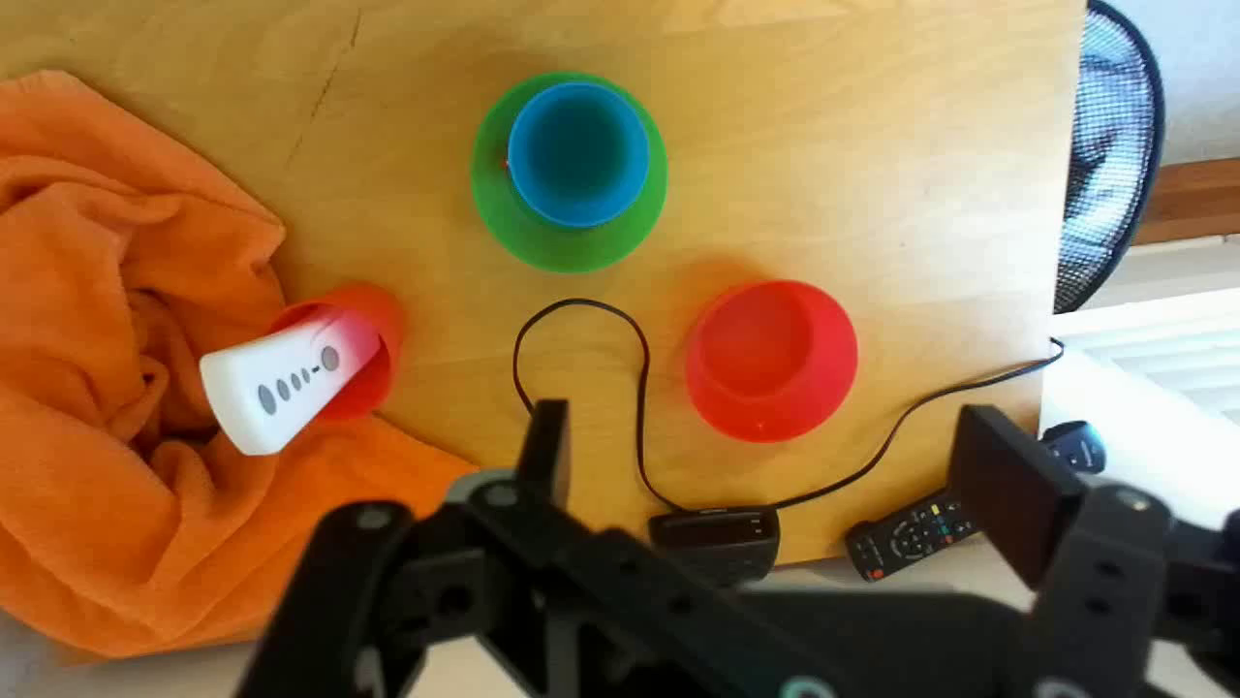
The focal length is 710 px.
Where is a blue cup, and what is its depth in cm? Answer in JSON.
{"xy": [578, 143], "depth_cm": 39.0}
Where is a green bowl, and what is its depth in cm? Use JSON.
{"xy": [570, 250], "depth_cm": 46.6}
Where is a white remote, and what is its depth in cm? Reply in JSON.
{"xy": [273, 376], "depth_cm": 38.2}
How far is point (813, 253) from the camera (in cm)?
50.6
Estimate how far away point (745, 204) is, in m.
0.490
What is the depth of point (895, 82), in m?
0.469
